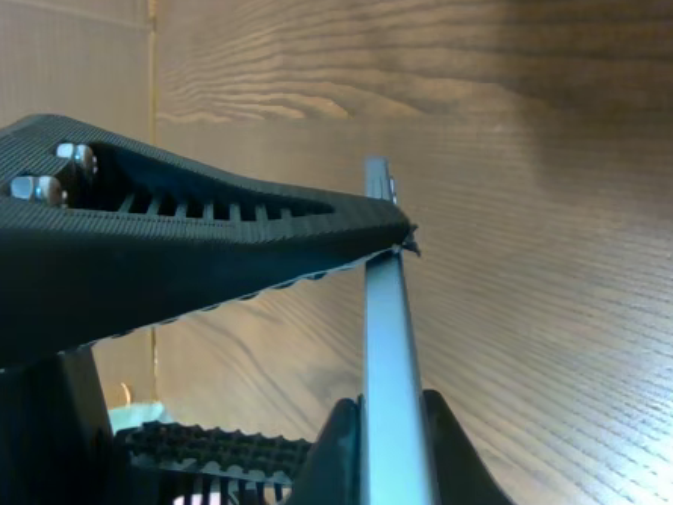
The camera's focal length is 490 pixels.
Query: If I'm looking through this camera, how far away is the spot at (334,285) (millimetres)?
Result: 375 mm.
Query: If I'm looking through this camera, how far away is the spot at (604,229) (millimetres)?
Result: 200 mm.
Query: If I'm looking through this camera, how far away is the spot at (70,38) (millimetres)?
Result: 687 mm.
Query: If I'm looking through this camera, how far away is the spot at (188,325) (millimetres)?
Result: 680 mm.
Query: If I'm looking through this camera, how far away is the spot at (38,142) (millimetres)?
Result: 93 mm.
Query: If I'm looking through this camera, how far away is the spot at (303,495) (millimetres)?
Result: 64 mm.
